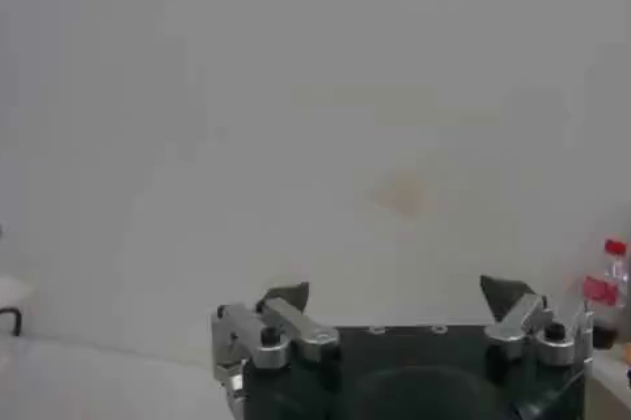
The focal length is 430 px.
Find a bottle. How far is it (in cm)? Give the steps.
Pixel: (605, 287)
Endpoints: (605, 242), (605, 348)
Span in the image = 348 - 242 = 106 px
Actual span: about 16.1 cm
Distance from the camera = focal length * actual span / span in the image = 430 * 16.1 / 106 = 65.3 cm
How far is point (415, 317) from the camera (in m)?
0.668
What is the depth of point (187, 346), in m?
0.627
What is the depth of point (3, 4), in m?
0.569
